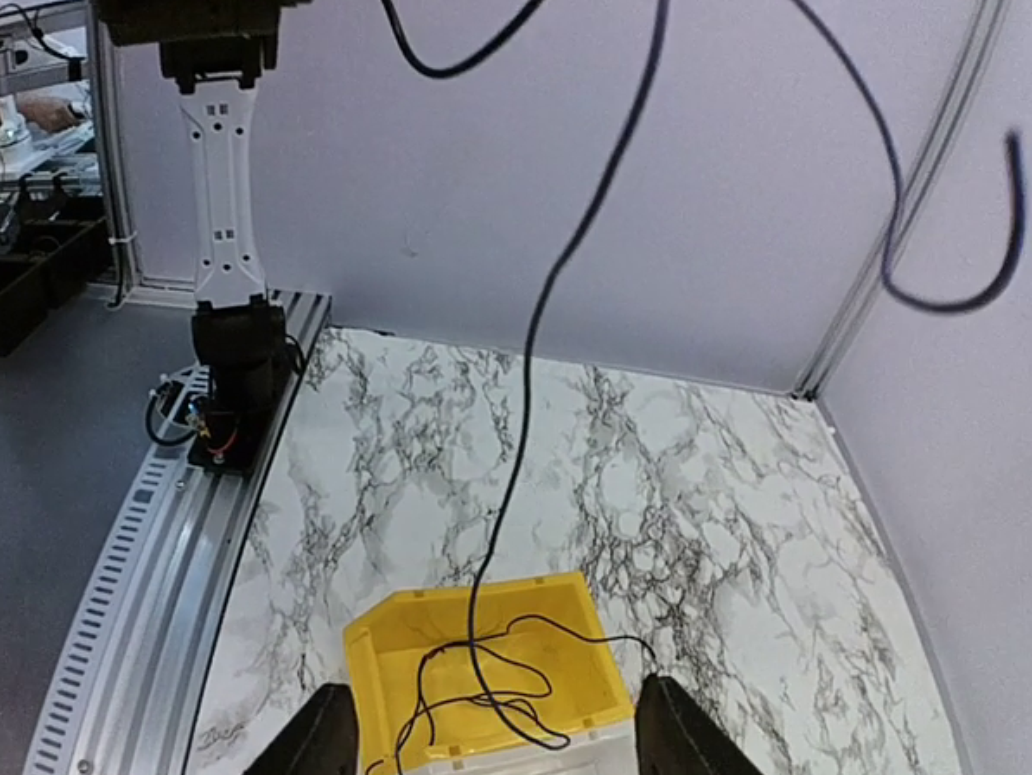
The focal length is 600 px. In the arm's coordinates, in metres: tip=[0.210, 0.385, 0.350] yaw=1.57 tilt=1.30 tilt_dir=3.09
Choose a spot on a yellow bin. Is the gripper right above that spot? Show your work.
Yellow bin: at (388, 642)
Where the gripper would land: below the image
Offset right in the image ≈ -0.019 m
Offset up in the image ≈ 0.160 m
Image right, in the arm's axes = (cos(yaw), sin(yaw)) = (cos(1.57), sin(1.57)) = (0.001, 1.000)
Image up, in the arm's axes = (-sin(yaw), cos(yaw)) = (-1.000, 0.001)
Move = offset right · image right + offset up · image up = -0.019 · (0.001, 1.000) + 0.160 · (-1.000, 0.001) = (-0.160, -0.019) m
New position = tip + move = (0.210, 0.385) + (-0.160, -0.019) = (0.050, 0.366) m
Length of the move = √((-0.160)² + (-0.019)²) = 0.161 m
Lined up (within 0.02 m)? 0.161 ≥ 0.02, so no
